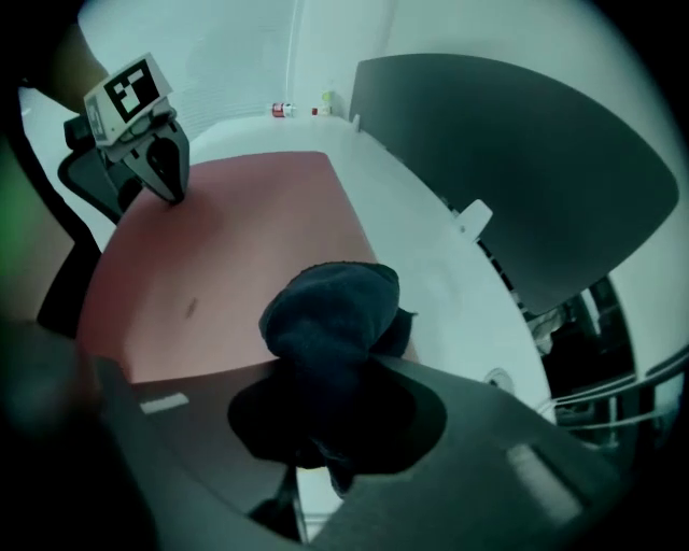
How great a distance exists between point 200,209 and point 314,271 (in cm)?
19.6

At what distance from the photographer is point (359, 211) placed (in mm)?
198

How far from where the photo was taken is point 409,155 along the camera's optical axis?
0.945 ft

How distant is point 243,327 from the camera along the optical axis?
0.10 metres

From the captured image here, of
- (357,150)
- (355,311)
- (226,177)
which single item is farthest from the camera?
(357,150)

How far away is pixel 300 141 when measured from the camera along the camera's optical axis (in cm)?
32.6

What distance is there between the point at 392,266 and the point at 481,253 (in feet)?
0.52

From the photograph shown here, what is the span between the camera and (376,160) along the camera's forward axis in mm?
307

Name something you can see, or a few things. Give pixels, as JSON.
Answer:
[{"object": "white cube", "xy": [130, 94]}]

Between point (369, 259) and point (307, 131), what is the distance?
476 mm

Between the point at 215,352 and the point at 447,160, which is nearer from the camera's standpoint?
the point at 215,352

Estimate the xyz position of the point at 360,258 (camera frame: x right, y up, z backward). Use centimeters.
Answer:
(1.4, 1.3, -15.2)

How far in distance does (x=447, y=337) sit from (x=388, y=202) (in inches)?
7.38

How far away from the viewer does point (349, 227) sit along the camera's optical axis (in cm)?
17.6

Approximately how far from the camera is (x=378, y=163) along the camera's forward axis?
0.991ft

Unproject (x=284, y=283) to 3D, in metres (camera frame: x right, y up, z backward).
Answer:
(-0.049, -0.009, -0.127)

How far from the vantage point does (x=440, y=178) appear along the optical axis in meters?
0.23

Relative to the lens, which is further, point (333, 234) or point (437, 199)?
point (437, 199)
